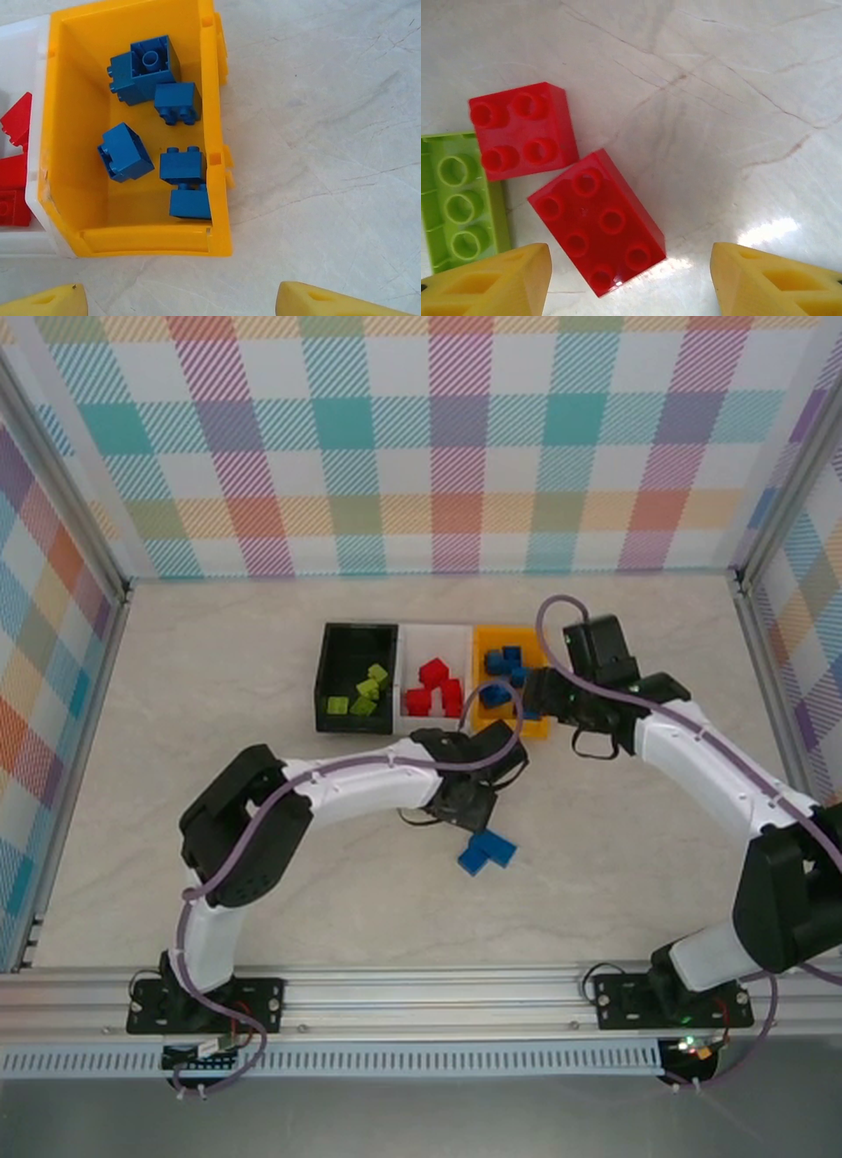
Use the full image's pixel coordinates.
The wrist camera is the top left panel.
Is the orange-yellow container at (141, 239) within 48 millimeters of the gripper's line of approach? No.
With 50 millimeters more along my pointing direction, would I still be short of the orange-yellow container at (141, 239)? Yes.
